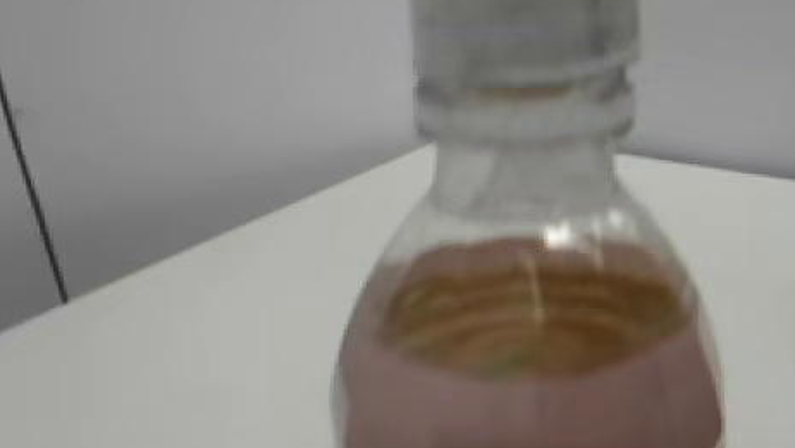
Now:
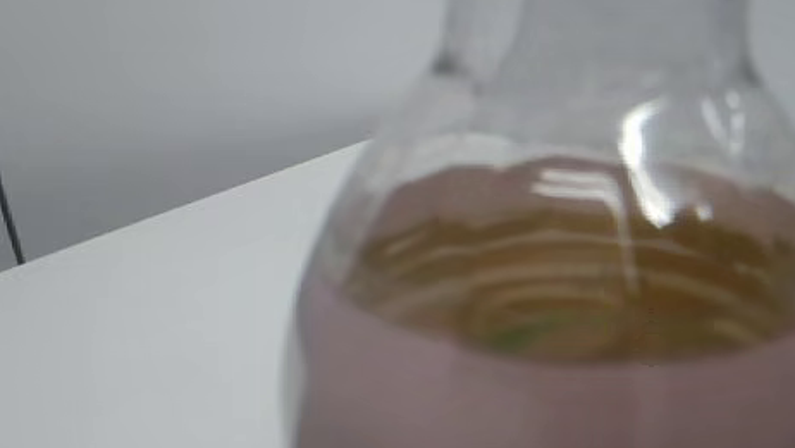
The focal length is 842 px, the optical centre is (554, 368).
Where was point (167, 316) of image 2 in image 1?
[199, 344]
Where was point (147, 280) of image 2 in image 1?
[180, 313]
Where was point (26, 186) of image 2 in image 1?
[68, 232]
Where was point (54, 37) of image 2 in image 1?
[87, 97]
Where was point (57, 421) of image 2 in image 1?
[112, 438]
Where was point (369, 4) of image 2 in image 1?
[369, 46]
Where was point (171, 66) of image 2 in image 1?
[192, 116]
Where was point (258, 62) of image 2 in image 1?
[271, 107]
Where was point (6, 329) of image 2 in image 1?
[63, 362]
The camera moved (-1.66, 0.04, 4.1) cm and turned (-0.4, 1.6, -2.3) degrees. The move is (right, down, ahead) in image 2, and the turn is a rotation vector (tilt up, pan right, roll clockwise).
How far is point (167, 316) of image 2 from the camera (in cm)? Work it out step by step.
Match in image 1: (199, 344)
Lens distortion: small
Corrected for the turn = (199, 344) rotated by (0.4, -1.6, 2.3) degrees = (172, 323)
Disparity in y = 323 - 316 = 7 px, too small to triangulate
Estimated depth ~ 30.1 cm
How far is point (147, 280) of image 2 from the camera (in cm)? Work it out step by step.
Match in image 1: (180, 313)
Lens distortion: small
Corrected for the turn = (180, 313) rotated by (0.4, -1.6, 2.3) degrees = (154, 291)
Disparity in y = 291 - 280 = 11 px
Pixels from centre = 291 - 368 = -77 px
Depth = (focal length * move down - pixels from centre * move ahead) / disparity = (842 * 0.04 - (-77) * 4.1) / 11 = (33.68 - (-315.7)) / 11 = 349.38 / 11 = 31.8 cm
